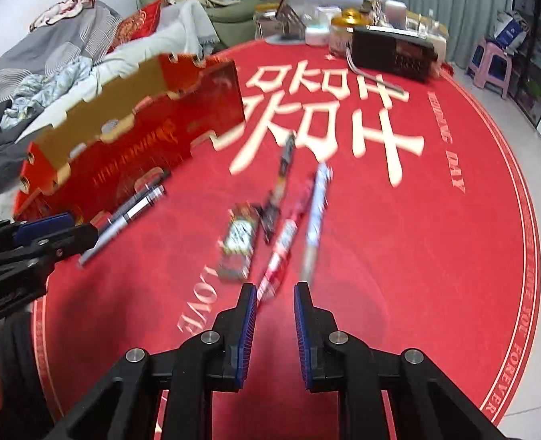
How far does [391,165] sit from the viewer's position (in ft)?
0.769

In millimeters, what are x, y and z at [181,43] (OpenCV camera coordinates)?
(-516, -1022, 1090)

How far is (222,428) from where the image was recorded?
4.70 inches

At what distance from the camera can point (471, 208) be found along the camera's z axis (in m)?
0.192

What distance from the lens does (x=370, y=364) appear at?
0.060 metres

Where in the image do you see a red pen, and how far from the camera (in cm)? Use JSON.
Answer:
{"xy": [278, 249], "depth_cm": 18.4}

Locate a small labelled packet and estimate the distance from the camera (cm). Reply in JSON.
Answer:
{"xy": [239, 237], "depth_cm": 19.2}

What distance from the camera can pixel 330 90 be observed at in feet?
1.118

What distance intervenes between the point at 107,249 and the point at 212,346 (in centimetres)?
20.7

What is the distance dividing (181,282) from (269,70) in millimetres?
410

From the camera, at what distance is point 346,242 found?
190 millimetres

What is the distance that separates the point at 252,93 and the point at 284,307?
32.9 cm

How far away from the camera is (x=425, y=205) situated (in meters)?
0.201

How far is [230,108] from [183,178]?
102 millimetres

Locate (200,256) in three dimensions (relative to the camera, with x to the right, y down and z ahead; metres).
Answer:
(-0.058, 0.030, 0.198)

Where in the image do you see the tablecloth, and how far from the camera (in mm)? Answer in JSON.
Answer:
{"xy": [433, 253], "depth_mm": 173}

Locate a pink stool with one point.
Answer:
[491,65]

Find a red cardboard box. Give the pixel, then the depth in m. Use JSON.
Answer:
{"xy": [141, 141], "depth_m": 0.217}

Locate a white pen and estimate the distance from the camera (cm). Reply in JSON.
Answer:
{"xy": [314, 217], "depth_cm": 19.7}

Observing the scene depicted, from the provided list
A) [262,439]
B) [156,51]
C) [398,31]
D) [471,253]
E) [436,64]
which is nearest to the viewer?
[262,439]

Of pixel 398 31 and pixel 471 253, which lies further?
pixel 398 31

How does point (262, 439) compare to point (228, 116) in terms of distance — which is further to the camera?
point (228, 116)

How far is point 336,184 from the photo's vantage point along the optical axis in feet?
0.742
